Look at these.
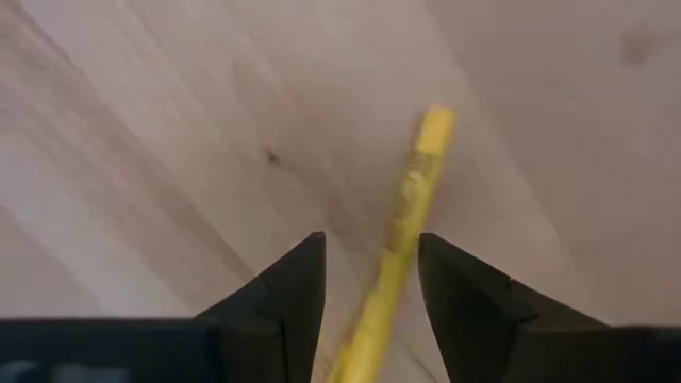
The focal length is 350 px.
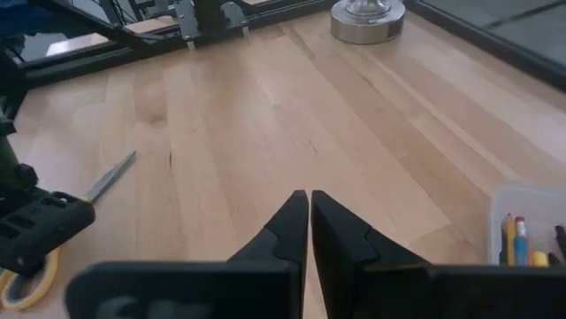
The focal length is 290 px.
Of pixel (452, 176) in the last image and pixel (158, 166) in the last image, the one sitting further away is pixel (158, 166) in the last image.
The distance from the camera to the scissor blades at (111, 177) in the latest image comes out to 33.7 cm.
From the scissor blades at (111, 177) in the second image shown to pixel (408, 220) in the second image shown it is 32.7 cm.
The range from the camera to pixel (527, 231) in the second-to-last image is 10.0 cm.
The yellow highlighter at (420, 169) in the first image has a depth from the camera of 9.7 cm.
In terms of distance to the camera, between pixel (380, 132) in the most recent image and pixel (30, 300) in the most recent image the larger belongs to pixel (380, 132) in the most recent image.
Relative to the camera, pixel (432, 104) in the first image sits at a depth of 9.5 cm.
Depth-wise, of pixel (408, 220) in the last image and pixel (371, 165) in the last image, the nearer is pixel (408, 220) in the last image.
